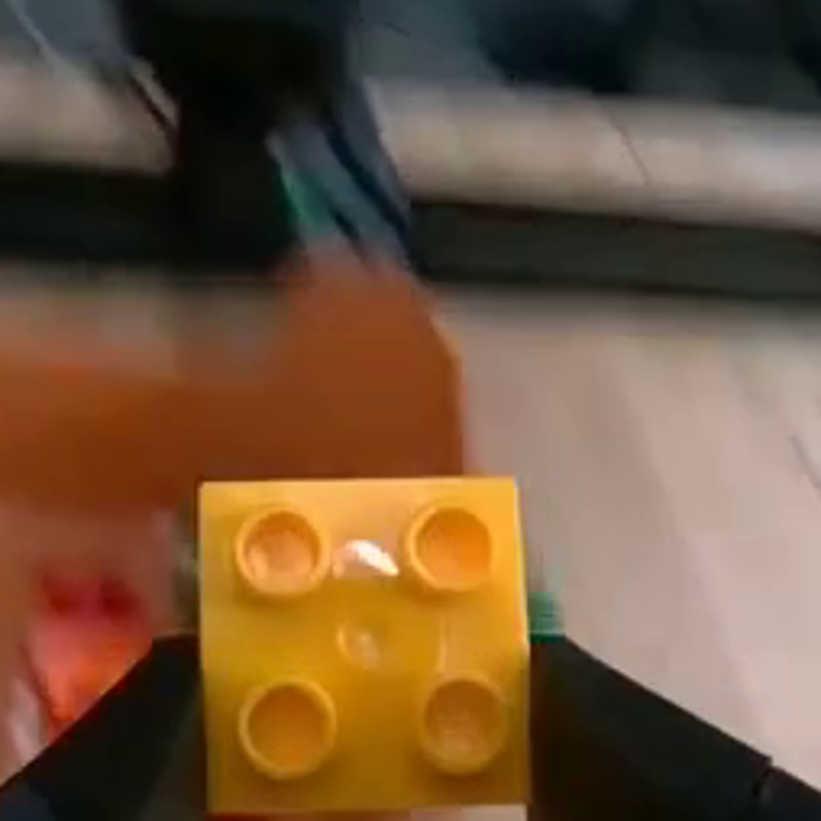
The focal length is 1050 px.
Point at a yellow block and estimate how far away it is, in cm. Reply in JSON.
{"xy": [360, 570], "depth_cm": 10.0}
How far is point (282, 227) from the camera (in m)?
0.462
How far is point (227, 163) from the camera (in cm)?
43.4
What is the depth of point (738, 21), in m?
2.861
